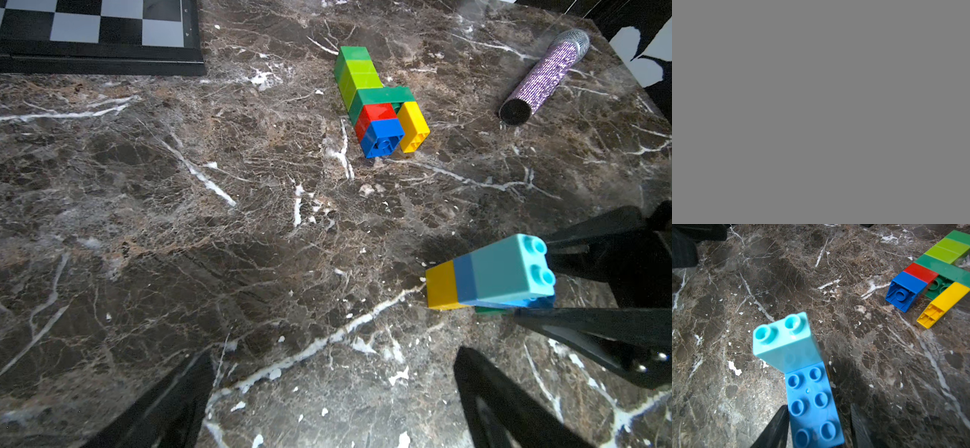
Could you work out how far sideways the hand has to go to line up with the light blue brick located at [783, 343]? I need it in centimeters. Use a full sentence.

Lining my fingers up with the light blue brick located at [783, 343] takes a sideways move of 2 cm left.

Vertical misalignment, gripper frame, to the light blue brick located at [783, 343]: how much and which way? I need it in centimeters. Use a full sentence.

The TCP, moving up or down in the tool frame to center on the light blue brick located at [783, 343], needs to go 6 cm up.

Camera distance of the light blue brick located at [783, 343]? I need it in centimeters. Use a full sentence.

The light blue brick located at [783, 343] lies at roughly 6 cm from the camera.

